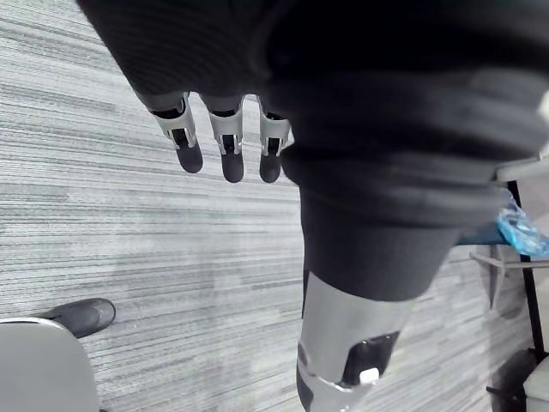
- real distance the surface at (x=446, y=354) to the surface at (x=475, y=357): 27.5cm
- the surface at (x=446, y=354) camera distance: 113.4cm
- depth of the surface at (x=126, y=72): 7.9cm
